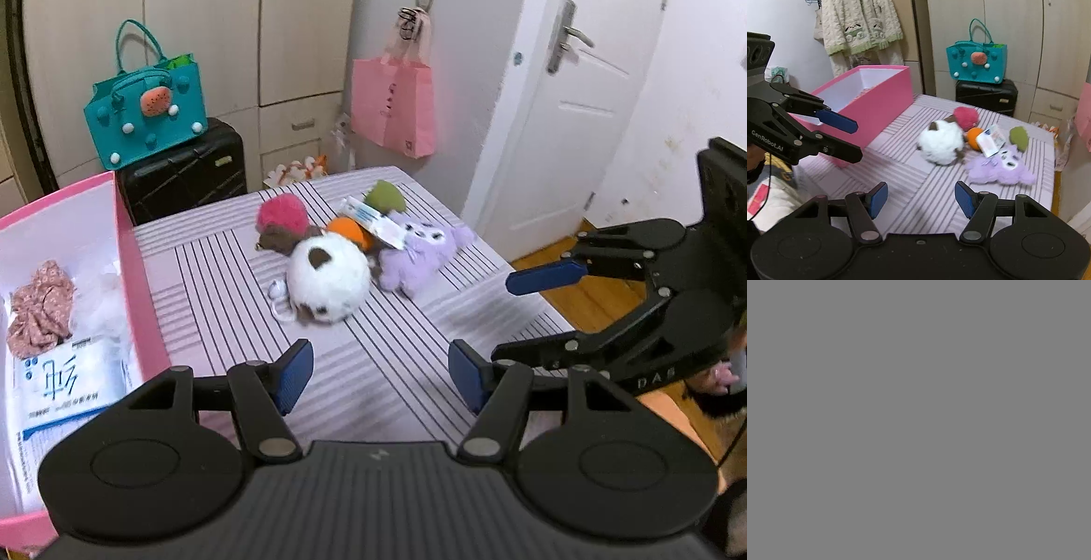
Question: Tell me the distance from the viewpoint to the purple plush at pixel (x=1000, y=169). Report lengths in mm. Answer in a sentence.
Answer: The purple plush at pixel (x=1000, y=169) is at a depth of 234 mm.

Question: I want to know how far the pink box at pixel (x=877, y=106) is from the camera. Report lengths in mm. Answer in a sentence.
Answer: The image puts the pink box at pixel (x=877, y=106) at a depth of 358 mm.

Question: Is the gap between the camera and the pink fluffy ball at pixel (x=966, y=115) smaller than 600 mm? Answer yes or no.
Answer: yes

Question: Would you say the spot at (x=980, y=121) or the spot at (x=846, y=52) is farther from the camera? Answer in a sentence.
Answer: Depth comparison of the spot at (x=980, y=121) and the spot at (x=846, y=52): the farther is the spot at (x=846, y=52).

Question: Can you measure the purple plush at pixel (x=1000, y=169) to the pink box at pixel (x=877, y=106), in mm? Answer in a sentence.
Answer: A string stretched from the purple plush at pixel (x=1000, y=169) to the pink box at pixel (x=877, y=106) would measure 269 mm.

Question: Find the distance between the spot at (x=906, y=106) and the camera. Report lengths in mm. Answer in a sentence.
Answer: The spot at (x=906, y=106) appears at a camera distance of 464 mm.

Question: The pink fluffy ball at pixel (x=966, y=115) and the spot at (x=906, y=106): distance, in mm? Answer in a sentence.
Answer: The spot at (x=906, y=106) lies at a distance from the pink fluffy ball at pixel (x=966, y=115) of about 178 mm.

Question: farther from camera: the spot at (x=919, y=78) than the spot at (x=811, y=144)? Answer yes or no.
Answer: yes

